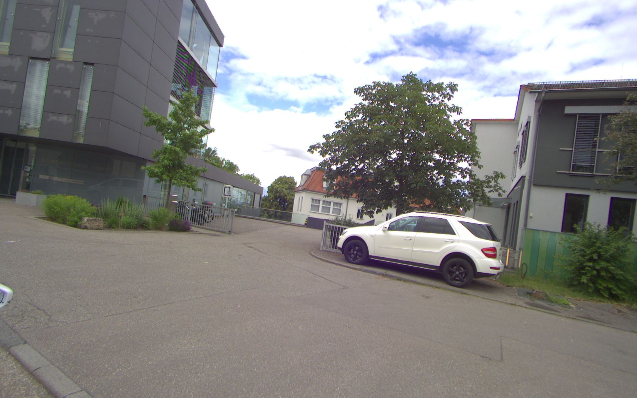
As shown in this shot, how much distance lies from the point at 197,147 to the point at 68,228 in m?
5.51

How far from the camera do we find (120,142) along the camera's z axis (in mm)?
14078

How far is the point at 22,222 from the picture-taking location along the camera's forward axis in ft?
29.3

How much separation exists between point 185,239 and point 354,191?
6621 mm

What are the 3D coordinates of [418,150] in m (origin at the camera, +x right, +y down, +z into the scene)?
(3.45, -1.95, 11.51)

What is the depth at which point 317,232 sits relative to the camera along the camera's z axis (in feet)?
84.9

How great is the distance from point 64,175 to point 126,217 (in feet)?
26.3

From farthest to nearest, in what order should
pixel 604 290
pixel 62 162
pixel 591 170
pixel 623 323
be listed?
pixel 62 162, pixel 591 170, pixel 604 290, pixel 623 323

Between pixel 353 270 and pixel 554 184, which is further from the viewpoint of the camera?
pixel 554 184

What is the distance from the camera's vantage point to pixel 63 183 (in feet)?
54.8

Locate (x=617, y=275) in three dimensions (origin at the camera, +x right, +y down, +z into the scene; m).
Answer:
(8.34, 1.81, 9.16)

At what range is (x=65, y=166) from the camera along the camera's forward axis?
1665 centimetres

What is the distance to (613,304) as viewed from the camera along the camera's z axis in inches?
335

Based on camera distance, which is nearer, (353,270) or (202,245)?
(353,270)

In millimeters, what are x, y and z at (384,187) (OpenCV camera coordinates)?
(2567, -790, 13048)

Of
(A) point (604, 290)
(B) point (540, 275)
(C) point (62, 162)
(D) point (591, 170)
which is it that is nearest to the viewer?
(A) point (604, 290)

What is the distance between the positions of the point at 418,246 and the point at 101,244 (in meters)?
7.83

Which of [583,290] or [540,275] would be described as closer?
[583,290]

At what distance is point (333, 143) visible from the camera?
41.8 feet

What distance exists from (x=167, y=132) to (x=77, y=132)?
13.5 ft

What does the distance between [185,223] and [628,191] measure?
17501 millimetres

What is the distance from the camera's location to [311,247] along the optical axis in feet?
44.2

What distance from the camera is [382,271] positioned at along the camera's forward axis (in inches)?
356
